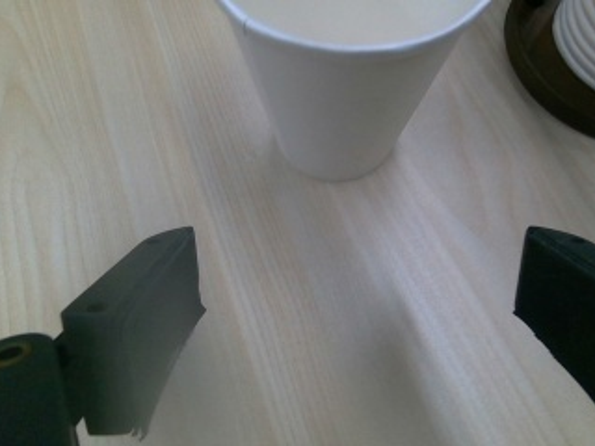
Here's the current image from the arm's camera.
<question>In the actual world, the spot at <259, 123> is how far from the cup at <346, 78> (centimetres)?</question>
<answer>9.4 centimetres</answer>
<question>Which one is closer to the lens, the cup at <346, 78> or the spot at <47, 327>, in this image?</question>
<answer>the cup at <346, 78></answer>
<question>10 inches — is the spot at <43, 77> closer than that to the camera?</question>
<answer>yes</answer>
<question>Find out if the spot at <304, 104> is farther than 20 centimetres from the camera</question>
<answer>no</answer>
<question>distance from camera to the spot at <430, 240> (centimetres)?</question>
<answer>16.2 centimetres</answer>
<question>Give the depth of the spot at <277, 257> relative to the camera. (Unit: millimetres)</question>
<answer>164 millimetres</answer>
